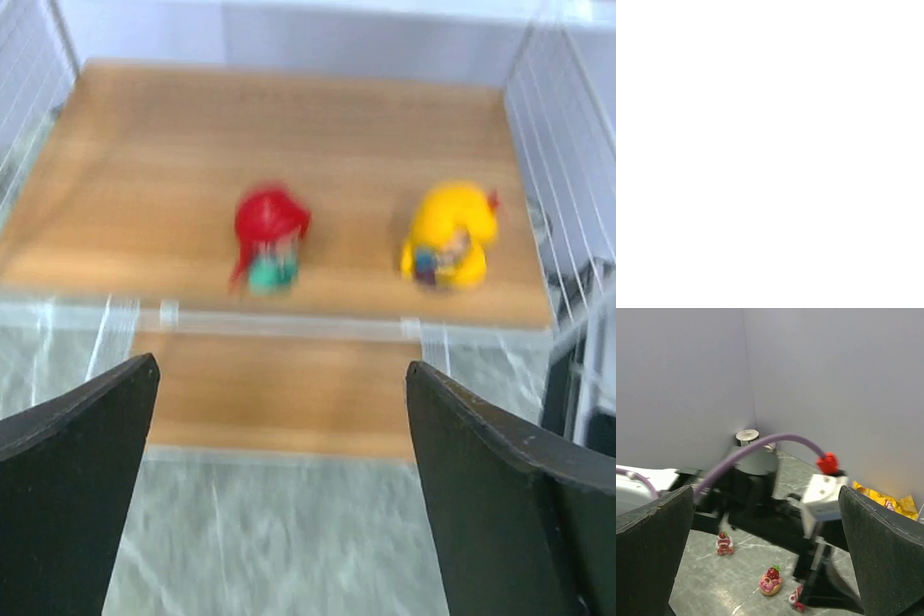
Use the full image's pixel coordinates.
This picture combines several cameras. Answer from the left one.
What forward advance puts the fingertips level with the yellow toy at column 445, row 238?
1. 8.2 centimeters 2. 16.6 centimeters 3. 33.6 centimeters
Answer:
1. 8.2 centimeters
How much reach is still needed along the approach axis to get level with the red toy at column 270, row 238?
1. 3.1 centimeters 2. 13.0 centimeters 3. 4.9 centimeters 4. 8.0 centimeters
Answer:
4. 8.0 centimeters
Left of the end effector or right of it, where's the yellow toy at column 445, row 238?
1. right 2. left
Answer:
1. right
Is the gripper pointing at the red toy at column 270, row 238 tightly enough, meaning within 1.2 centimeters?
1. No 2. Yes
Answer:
1. No
